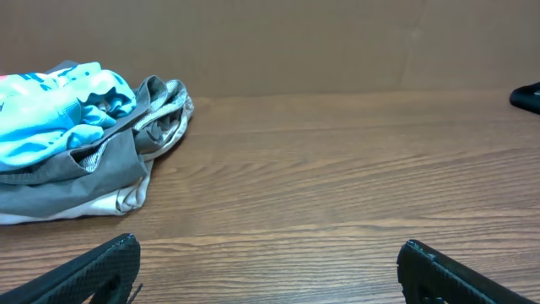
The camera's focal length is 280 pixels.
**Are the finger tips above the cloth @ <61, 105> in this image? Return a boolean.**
false

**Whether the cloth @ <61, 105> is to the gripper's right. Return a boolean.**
false

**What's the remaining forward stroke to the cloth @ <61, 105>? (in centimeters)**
20.5

